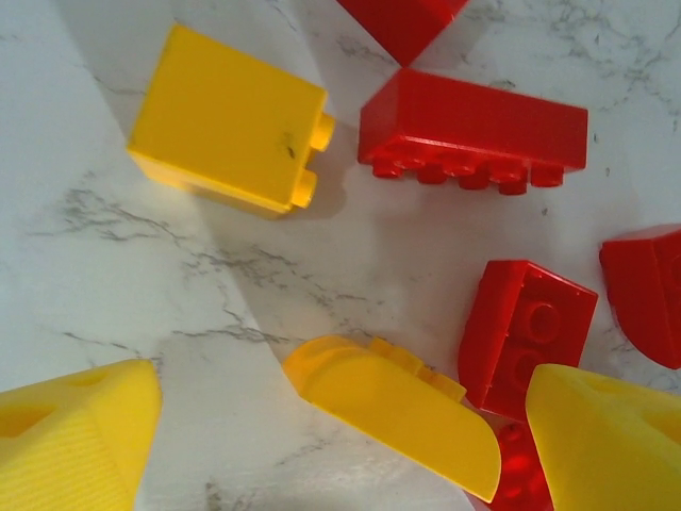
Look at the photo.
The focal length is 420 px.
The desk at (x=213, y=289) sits 4.9 in from the camera.
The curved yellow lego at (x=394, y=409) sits 4.2 in from the camera.
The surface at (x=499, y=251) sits 6.0 in from the camera.
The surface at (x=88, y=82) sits 4.6 in from the camera.
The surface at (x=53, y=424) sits 2.6 in from the camera.
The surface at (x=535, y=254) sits 6.2 in from the camera.
